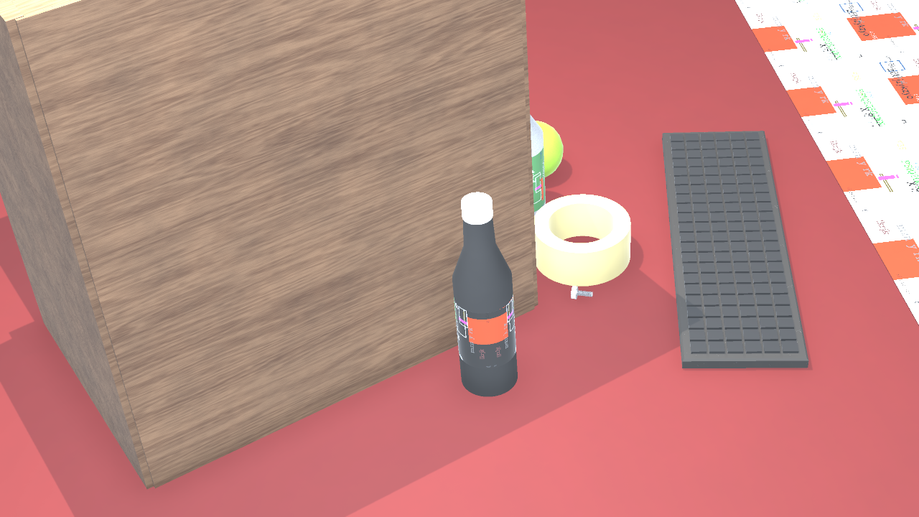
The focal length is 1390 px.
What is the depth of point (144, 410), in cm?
132.5
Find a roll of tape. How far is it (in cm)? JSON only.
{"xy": [584, 256], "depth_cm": 155.9}
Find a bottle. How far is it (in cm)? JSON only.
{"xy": [484, 304], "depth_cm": 137.6}
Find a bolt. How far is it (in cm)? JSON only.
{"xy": [580, 293], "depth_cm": 156.3}
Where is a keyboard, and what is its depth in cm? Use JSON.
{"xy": [730, 254], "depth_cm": 159.0}
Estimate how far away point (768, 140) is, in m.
1.79
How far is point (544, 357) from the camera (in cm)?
149.6
